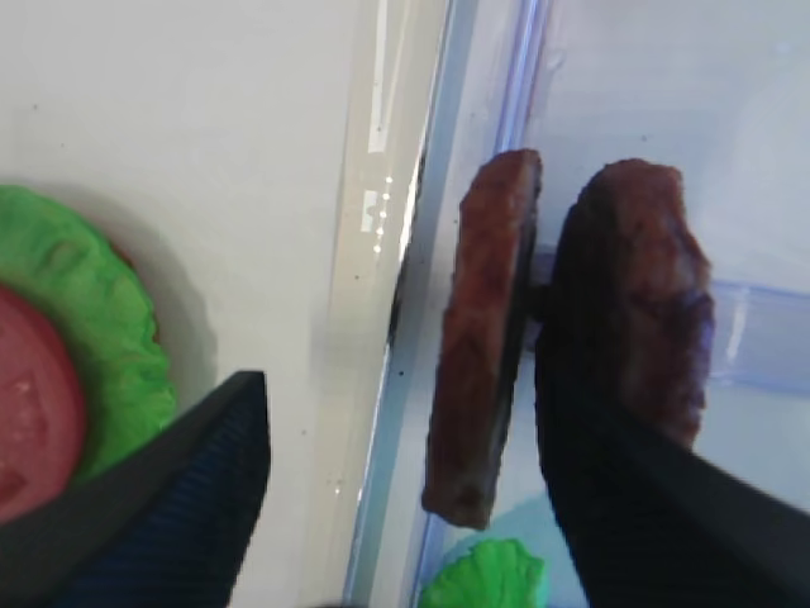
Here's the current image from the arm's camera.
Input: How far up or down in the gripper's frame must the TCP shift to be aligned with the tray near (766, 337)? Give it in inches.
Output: The gripper should go 0.9in down.
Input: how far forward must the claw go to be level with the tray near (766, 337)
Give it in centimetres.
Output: 8.0cm from the fingertips.
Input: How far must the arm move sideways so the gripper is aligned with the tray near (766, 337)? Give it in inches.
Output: Approximately 4.7in right.
